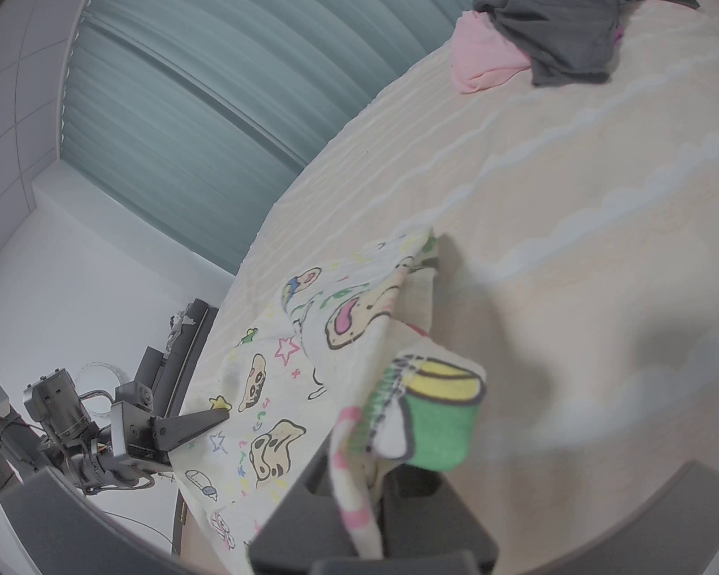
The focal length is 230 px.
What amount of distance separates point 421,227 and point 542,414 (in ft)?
0.462

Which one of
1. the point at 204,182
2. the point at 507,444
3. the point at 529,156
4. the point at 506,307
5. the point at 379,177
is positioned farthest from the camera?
the point at 204,182

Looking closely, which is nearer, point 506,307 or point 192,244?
point 506,307

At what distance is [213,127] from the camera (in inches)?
47.32

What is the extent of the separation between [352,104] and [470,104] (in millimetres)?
1251

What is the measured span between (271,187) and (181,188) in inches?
32.90

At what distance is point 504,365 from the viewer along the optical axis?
3.25 inches

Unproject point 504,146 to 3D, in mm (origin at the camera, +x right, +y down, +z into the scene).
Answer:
(108, -105, 139)

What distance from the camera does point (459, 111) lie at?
0.720 feet

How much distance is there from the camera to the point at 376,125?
1.605 ft

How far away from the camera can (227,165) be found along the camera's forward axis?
4.644 feet

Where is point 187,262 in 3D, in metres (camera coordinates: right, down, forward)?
(-1.754, -0.254, 2.034)

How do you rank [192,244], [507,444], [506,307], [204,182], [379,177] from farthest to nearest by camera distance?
[192,244] > [204,182] > [379,177] > [506,307] > [507,444]

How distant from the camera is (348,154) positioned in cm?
52.0

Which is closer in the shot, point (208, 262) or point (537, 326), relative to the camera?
point (537, 326)

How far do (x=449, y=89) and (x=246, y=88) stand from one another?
1418 millimetres

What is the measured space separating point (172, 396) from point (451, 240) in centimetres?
242.8

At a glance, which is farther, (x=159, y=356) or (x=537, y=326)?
(x=159, y=356)

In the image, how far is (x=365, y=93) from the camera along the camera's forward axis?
1.073m

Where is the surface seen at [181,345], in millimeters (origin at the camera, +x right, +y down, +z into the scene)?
(-1634, 527, 1782)

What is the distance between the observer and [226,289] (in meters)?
2.256

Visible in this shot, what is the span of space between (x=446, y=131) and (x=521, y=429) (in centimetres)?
27.0

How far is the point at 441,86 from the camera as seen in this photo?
1.048ft
